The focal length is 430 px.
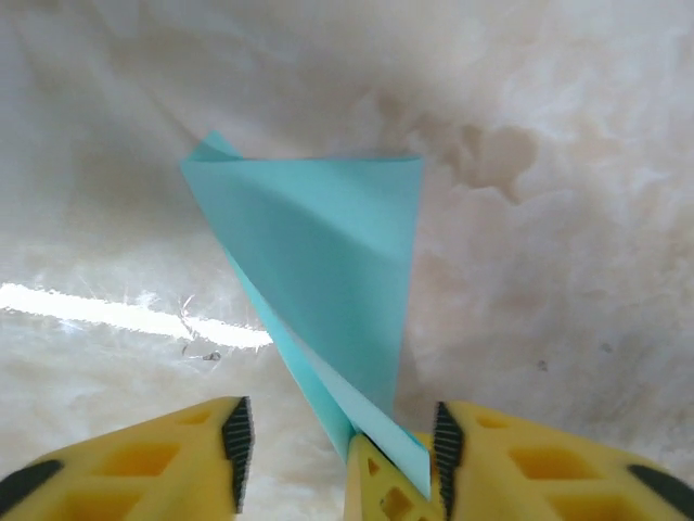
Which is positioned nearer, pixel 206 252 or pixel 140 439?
pixel 140 439

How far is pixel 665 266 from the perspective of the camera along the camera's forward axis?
0.245m

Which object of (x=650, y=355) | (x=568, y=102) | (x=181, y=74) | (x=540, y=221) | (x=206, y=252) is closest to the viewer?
(x=181, y=74)

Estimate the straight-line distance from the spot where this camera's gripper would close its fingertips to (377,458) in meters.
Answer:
0.077

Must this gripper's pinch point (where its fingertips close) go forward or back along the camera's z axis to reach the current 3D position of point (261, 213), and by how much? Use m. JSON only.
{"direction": "forward", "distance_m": 0.039}

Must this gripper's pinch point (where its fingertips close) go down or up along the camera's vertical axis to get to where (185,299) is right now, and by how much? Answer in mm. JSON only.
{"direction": "up", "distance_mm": 23}

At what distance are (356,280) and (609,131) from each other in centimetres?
13.0

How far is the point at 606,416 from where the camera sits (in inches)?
11.54

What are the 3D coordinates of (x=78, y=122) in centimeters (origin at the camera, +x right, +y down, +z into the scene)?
(-6.5, -3.5, 10.5)

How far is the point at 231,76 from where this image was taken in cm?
11.5

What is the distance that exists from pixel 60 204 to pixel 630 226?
0.246 m

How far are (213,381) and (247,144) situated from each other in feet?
0.273

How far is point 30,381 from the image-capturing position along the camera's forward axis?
0.412 feet

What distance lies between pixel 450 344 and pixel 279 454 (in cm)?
8.9

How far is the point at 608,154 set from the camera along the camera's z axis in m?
0.188

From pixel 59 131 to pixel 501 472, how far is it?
120 millimetres

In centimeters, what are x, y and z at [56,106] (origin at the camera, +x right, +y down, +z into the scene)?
(-6.9, -3.8, 10.2)

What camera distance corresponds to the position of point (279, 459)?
0.180 m

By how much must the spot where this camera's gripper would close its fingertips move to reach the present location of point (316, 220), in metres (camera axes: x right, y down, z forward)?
(-0.009, -0.048, 0.047)

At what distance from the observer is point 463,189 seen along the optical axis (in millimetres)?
163

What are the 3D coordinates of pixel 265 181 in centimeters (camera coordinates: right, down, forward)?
(-2.3, -2.5, 12.9)

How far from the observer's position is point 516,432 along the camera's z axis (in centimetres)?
7.4

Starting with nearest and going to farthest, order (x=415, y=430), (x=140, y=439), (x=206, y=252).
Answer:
(x=140, y=439) → (x=206, y=252) → (x=415, y=430)

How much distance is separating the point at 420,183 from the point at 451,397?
11.5cm

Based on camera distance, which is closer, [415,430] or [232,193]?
[232,193]

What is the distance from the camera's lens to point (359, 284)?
159 mm
